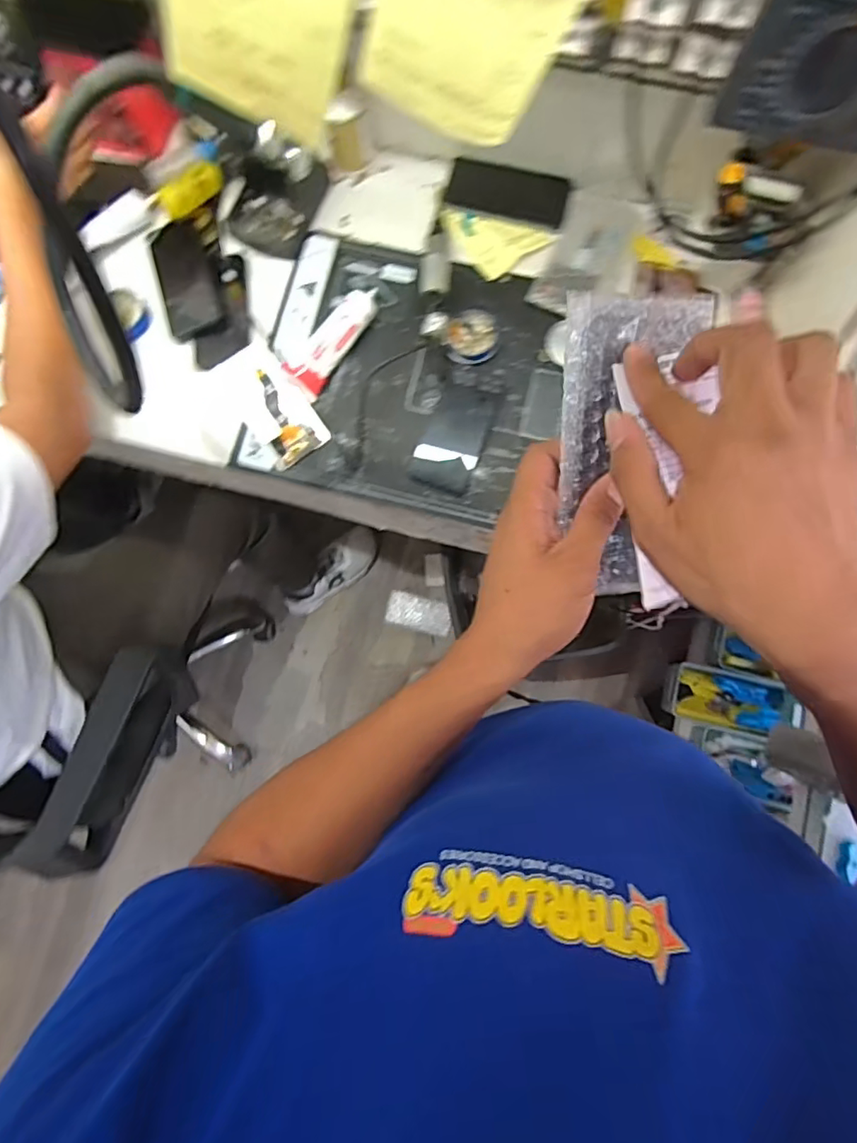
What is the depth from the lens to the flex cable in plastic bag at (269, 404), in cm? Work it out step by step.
Opposite edges: (231, 356), (309, 454)
Actual span across the line of sight: about 15.5 cm
Span in pixels = sqrt((309 - 231)^2 + (454 - 356)^2) = 125 px
Focal length: about 550 px
Depth = focal length * actual span / span in pixels = 550 * 15.5 / 125 = 68.2 cm
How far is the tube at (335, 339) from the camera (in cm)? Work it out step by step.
Opposite edges: (375, 292), (293, 381)
Actual span across the line of sight: about 15.0 cm
Span in pixels = sqrt((375 - 293)^2 + (381 - 292)^2) = 121 px
Depth = focal length * actual span / span in pixels = 550 * 15.0 / 121 = 68.2 cm
